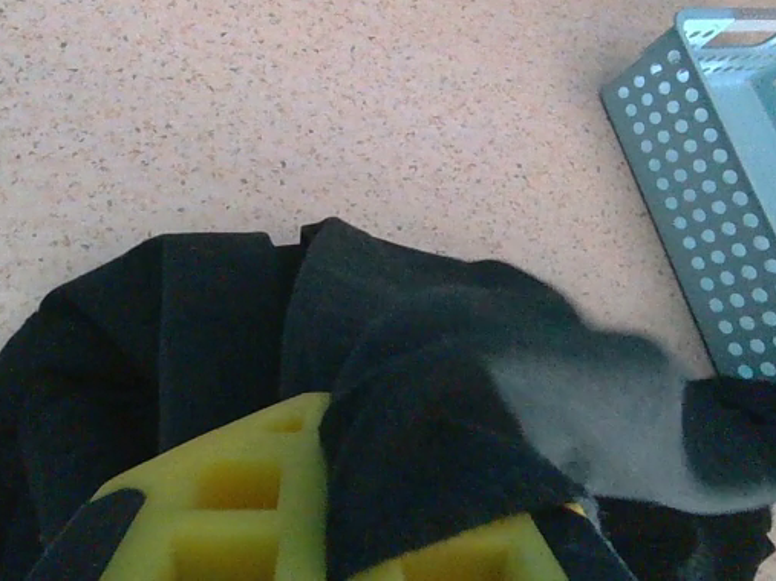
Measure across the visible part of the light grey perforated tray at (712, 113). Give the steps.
Actual size ≈ 23.2 cm
Edges: (708, 11), (708, 349)
Size in pixels = 349 − 11 = 338 px
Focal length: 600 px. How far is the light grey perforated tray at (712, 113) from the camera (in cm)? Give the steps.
Depth = focal length × actual size / size in pixels = 600 × 23.2 / 338 = 41.2 cm
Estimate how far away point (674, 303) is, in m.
0.415
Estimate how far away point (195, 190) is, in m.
0.324
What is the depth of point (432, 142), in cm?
39.1
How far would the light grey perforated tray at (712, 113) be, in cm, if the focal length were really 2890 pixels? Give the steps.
Depth = focal length × actual size / size in pixels = 2890 × 23.2 / 338 = 198.4 cm
